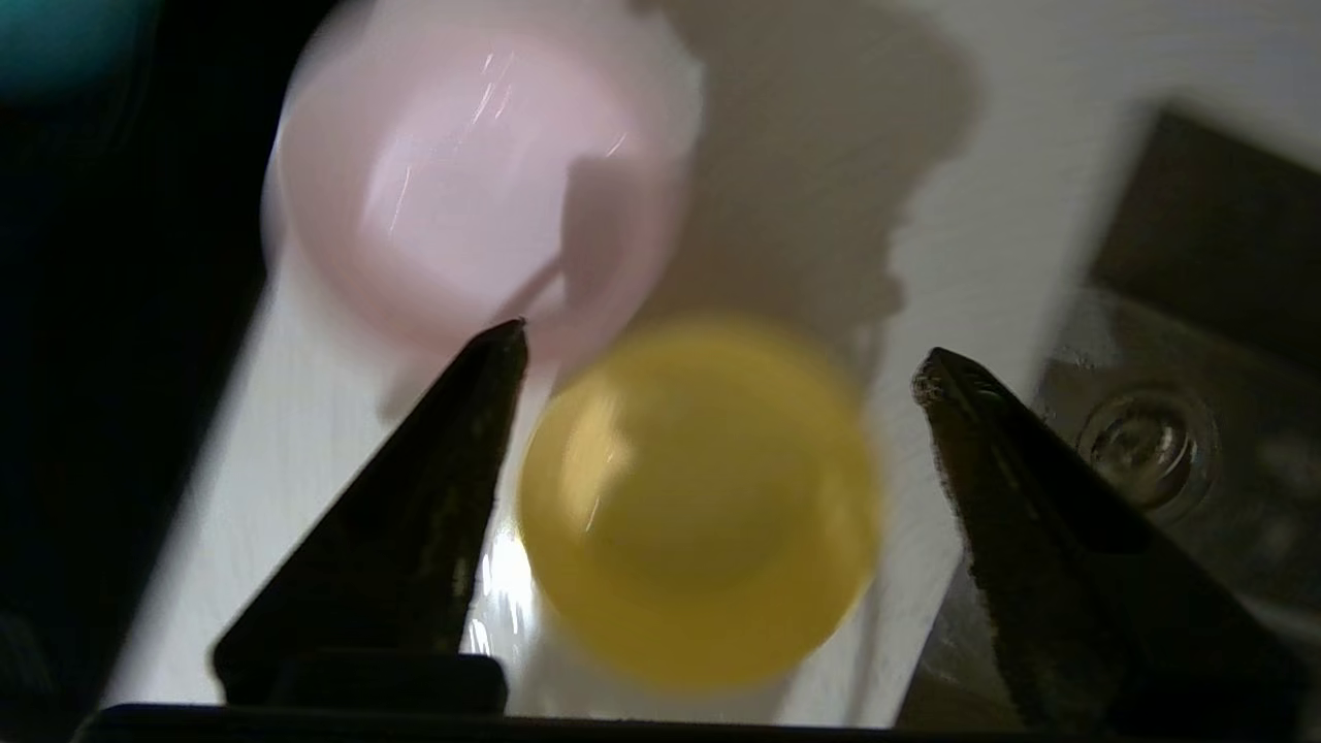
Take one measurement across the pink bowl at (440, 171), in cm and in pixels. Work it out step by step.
Physical size: about 14.9 cm
Edge pixels: (276, 146), (682, 209)
Size in the image = sqrt((682 - 276)^2 + (209 - 146)^2) = 411 px
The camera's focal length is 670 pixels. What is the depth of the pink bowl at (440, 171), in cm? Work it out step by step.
Depth = focal length * physical size / size in the image = 670 * 14.9 / 411 = 24.3 cm
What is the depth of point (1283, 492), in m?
0.481
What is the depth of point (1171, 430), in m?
0.476
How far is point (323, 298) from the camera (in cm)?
26.4
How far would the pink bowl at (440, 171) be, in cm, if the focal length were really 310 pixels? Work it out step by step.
Depth = focal length * physical size / size in the image = 310 * 14.9 / 411 = 11.2 cm
